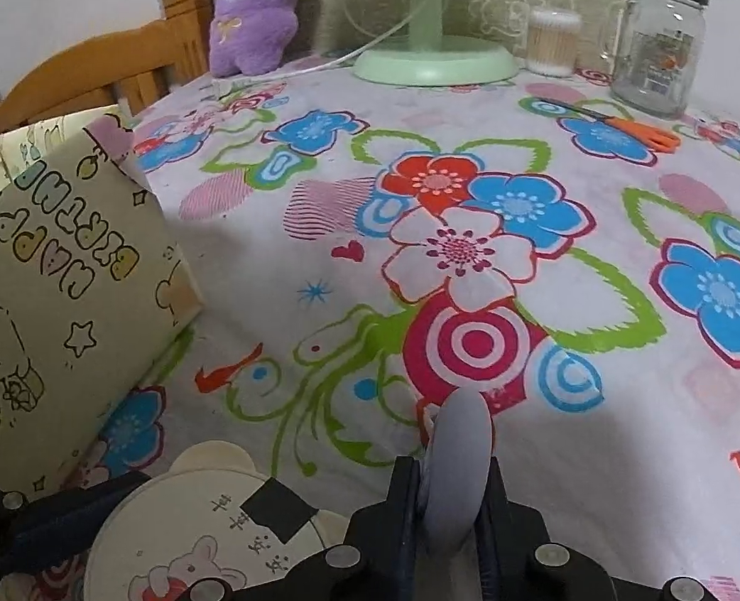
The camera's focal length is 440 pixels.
Let me know the depth of the point at <724, 298>. [centimeters]

15.6 centimetres

what depth is the point at <434, 398> at
[centimeters]

13.9 centimetres

Determine the additional camera distance of the point at <260, 322> over the point at <71, 414>. [centimeters]

4.6 centimetres

Next, the distance between the point at <71, 414> and the point at <724, 298>. [centimeters]

27.9 centimetres

